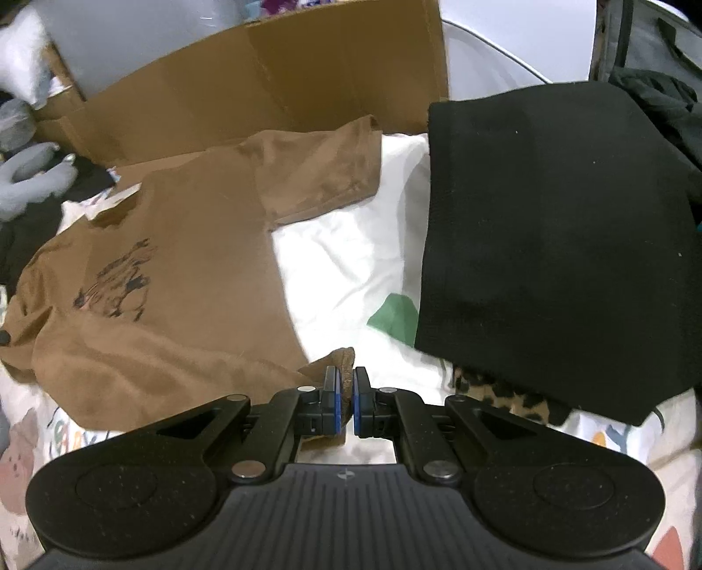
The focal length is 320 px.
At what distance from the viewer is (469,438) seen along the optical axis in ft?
0.219

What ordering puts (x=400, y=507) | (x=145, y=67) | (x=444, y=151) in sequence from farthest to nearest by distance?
(x=145, y=67) → (x=444, y=151) → (x=400, y=507)

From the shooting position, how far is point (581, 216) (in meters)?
0.175

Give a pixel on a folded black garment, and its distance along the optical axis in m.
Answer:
[553, 245], 0.179 m

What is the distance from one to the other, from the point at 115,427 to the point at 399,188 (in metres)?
0.385

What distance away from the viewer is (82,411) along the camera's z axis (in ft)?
0.840

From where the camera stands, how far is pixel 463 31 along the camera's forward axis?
0.279m

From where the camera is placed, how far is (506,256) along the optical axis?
0.632 ft

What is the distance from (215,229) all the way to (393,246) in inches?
8.35

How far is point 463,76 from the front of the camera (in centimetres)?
33.5

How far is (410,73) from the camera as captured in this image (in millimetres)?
329

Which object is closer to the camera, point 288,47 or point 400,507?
point 400,507

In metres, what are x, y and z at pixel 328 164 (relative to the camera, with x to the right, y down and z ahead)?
(-0.020, -0.158, 0.373)

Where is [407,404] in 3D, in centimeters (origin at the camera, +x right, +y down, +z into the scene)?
(1.8, 3.1, 8.6)

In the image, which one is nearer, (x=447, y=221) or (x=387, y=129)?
(x=447, y=221)

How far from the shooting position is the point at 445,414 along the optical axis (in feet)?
0.276

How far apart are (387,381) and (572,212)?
18.8 centimetres

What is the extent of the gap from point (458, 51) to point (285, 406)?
0.441m
